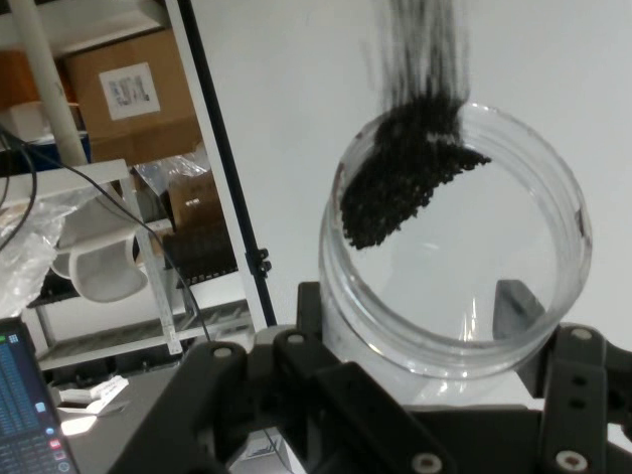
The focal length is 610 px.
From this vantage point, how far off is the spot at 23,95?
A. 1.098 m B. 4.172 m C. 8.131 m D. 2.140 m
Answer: A.
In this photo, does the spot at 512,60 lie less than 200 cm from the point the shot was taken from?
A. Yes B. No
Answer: A.
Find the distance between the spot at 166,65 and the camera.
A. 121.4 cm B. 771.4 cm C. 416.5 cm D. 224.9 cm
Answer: A.
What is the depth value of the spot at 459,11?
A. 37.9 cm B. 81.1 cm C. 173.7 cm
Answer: B.
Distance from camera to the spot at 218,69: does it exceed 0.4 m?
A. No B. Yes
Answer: B.
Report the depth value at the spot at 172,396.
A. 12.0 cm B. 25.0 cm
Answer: A.
